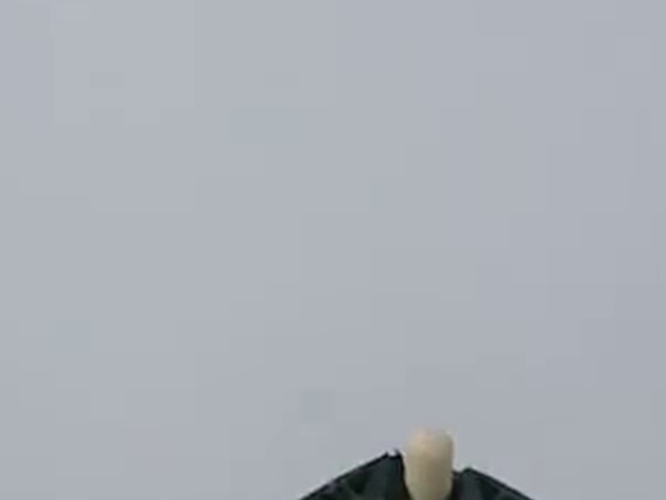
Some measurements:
Between point [9, 53] and point [377, 362], the one that lies farther from the camera is point [9, 53].
Point [237, 457] is at a depth of 400 mm.
In this image, the depth of point [592, 77] is roughly 360 mm.
The estimated depth of point [31, 470] from the camera is 430 mm.
Point [518, 145] lies at roughly 368 mm from the camera.
In camera coordinates, point [386, 270] has a depth of 384 mm.
